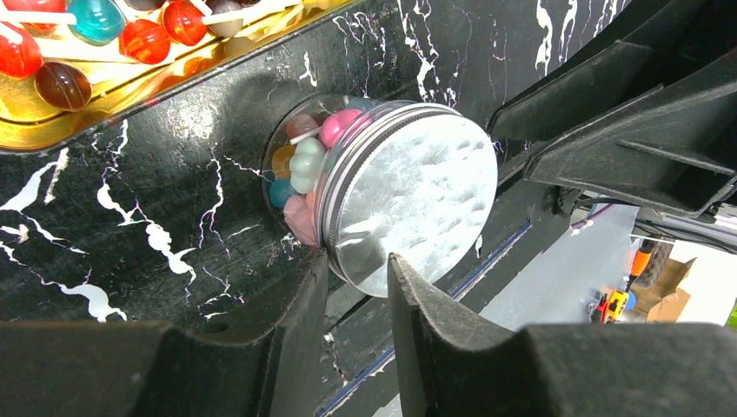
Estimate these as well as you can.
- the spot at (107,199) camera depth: 6 inches
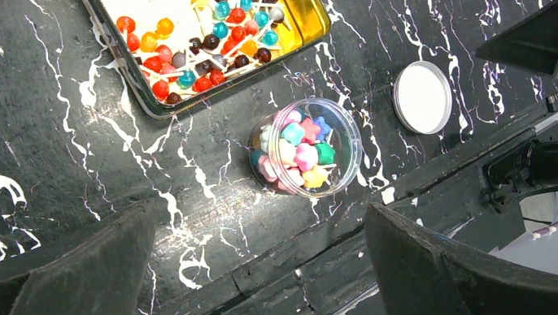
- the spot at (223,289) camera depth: 13 inches
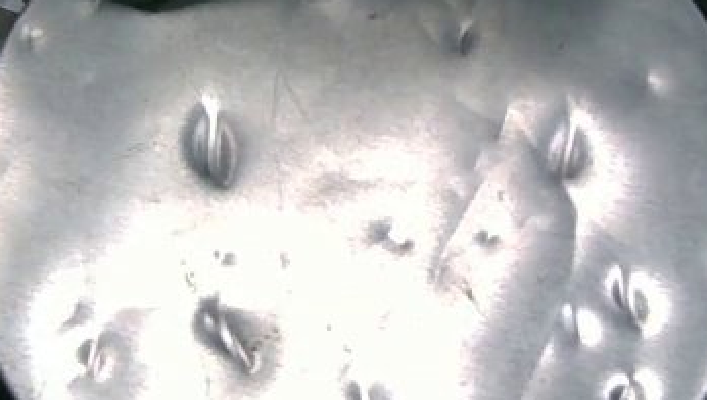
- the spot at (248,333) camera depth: 3 inches
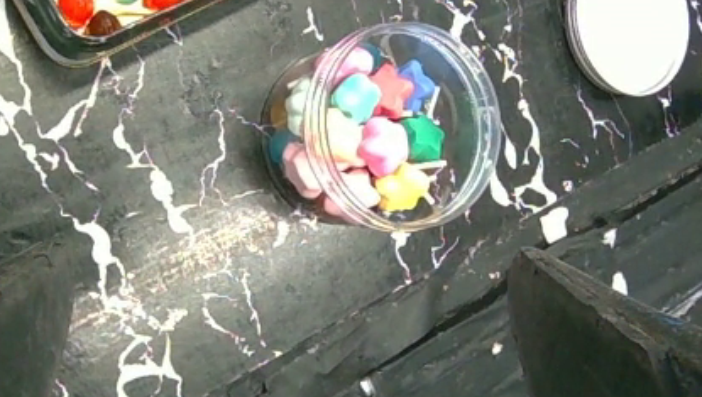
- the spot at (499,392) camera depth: 15 inches
